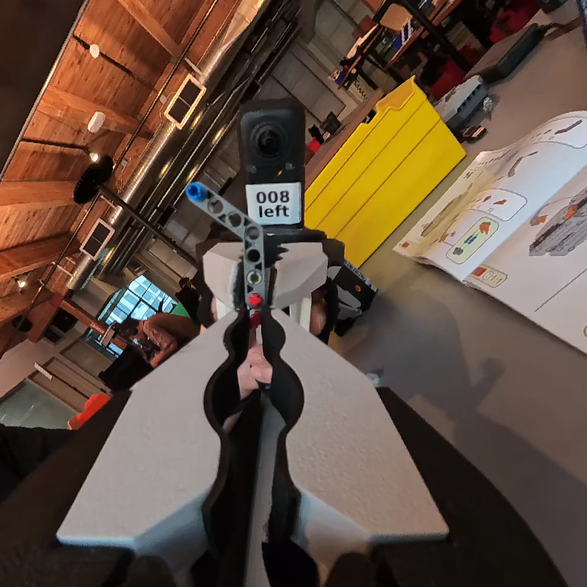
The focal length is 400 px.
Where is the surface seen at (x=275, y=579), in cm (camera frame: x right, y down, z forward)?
(-1.1, 17.2, 21.8)

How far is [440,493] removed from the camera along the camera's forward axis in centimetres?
6.9

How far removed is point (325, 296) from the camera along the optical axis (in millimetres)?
260

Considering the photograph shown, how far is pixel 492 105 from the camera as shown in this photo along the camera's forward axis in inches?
21.39

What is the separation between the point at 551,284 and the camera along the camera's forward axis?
8.40 inches

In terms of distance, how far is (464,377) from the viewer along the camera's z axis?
222 mm

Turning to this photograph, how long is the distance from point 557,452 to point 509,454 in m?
0.018

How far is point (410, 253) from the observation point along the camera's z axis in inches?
16.09

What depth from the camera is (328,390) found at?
93 millimetres

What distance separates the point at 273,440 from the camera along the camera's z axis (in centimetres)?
36.1

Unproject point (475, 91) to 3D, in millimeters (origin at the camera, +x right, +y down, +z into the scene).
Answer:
(223, -244, 567)

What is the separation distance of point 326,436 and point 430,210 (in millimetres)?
411

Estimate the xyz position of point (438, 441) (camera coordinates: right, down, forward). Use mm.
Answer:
(29, 31, 81)

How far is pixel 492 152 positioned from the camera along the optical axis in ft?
1.395
